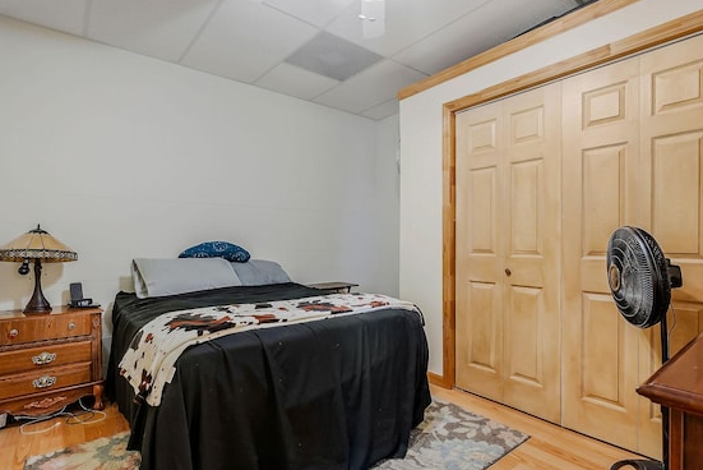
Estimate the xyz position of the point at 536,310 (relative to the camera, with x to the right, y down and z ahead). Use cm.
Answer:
(117, 48, 243)

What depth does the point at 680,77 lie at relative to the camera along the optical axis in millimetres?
1850

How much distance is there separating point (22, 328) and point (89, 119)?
1539 mm

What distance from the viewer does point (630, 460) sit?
187cm

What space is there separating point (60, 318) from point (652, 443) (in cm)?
341

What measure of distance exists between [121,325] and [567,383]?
2706 mm

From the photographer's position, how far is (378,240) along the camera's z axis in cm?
472

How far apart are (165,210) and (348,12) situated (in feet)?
6.84

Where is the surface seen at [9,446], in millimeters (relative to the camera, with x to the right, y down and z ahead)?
(-1822, 1131, 2187)

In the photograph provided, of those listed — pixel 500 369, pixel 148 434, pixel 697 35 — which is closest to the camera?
pixel 148 434

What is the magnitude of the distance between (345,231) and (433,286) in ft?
5.34

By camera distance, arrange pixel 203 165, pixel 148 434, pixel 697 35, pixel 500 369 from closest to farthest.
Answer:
pixel 148 434 < pixel 697 35 < pixel 500 369 < pixel 203 165

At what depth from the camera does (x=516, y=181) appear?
257cm

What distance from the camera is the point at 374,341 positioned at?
202cm

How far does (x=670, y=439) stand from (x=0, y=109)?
372 centimetres

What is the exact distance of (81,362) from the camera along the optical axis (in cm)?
258

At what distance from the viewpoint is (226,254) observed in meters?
3.40

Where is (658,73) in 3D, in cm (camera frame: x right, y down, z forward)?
(154, -80, 193)

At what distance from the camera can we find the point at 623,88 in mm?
2058

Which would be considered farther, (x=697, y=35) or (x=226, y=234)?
(x=226, y=234)

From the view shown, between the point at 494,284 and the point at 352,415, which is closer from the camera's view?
the point at 352,415

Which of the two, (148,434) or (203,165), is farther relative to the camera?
(203,165)

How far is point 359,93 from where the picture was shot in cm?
397
